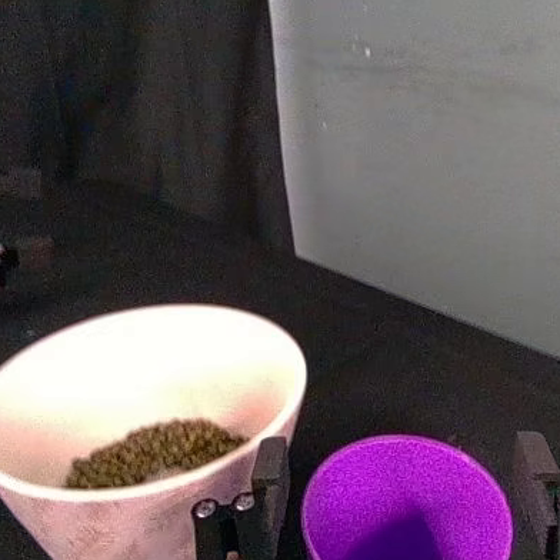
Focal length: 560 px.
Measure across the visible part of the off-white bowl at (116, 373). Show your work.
Physical size ≈ 12.7 cm
Edge pixels: (45, 550), (206, 305)
Apparent size = √((206 - 45)² + (550 - 305)²) = 293 px
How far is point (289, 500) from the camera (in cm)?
28.6
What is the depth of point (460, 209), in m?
0.774
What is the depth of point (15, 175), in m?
0.370
